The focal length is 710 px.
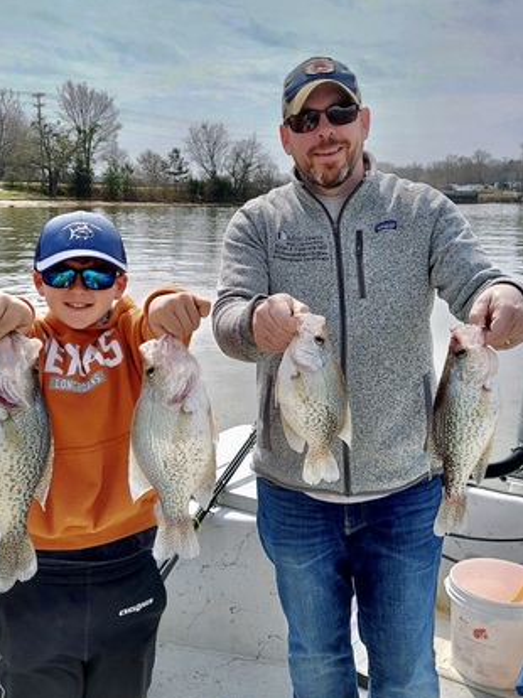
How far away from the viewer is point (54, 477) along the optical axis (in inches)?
80.7

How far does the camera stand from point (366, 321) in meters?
2.11

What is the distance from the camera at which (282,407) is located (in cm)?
185

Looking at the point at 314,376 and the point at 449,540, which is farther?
the point at 449,540

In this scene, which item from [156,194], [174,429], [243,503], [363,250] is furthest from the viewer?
[156,194]

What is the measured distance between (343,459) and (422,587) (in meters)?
0.49

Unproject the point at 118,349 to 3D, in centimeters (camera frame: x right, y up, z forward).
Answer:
(-43, 0, 212)

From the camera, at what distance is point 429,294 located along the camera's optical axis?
2.20 meters

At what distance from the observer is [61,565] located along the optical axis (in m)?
2.03

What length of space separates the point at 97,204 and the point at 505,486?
1930 inches

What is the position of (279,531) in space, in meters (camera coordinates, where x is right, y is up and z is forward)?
(0.06, -0.57, 2.25)

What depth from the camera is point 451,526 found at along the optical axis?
1.97m

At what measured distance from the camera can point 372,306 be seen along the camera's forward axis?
2110 millimetres

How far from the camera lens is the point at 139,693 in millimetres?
2114

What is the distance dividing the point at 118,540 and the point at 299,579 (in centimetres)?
58

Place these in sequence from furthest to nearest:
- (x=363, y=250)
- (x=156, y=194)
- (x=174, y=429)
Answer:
(x=156, y=194) → (x=363, y=250) → (x=174, y=429)

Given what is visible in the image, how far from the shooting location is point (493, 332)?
1.81 m

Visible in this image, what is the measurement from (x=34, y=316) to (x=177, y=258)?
92.9ft

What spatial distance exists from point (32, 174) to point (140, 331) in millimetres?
59587

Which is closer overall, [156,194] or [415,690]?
[415,690]

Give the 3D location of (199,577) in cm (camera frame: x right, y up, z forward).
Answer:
(-30, -110, 347)

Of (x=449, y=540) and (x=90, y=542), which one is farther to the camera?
(x=449, y=540)

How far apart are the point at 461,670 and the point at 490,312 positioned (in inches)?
82.9
